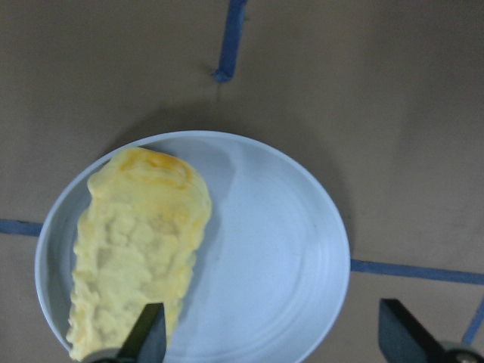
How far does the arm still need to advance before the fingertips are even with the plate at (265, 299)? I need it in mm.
About 96 millimeters.
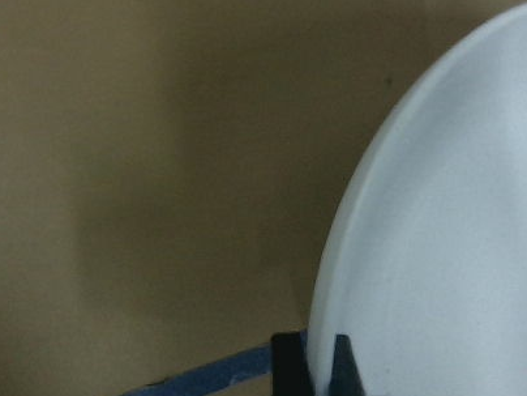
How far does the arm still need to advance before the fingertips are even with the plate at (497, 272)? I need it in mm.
About 45 millimeters.
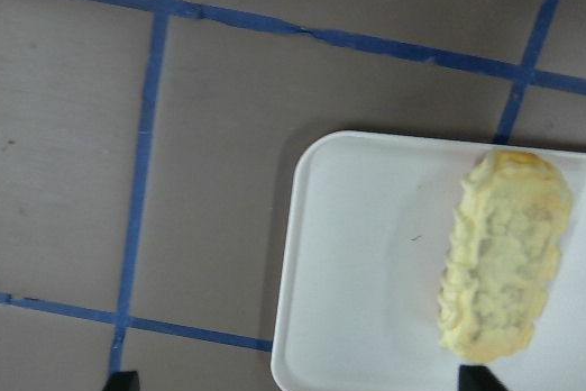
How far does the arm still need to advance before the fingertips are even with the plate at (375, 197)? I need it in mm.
About 210 millimeters.
